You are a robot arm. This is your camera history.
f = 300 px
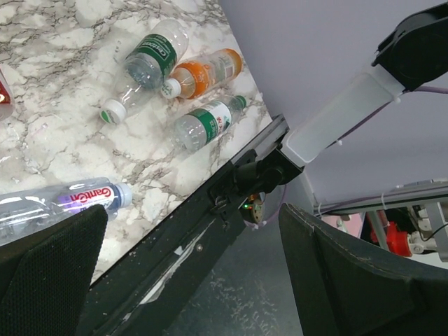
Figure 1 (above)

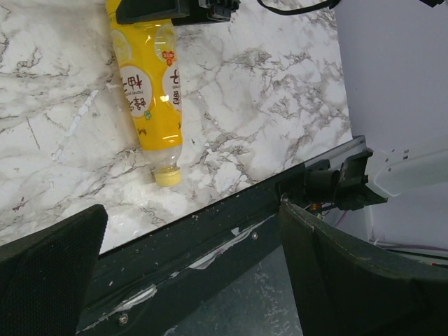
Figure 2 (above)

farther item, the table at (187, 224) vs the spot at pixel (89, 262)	the table at (187, 224)
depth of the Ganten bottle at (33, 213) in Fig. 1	0.302 metres
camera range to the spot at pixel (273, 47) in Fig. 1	0.782 metres
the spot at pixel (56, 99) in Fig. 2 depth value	0.293 metres
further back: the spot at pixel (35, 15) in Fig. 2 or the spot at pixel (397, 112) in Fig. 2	the spot at pixel (397, 112) in Fig. 2
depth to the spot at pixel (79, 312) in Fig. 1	0.114 metres
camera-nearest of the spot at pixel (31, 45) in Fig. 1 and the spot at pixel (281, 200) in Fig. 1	the spot at pixel (31, 45) in Fig. 1
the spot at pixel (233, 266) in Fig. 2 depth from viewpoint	0.460 metres
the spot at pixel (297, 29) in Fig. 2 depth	0.622 metres
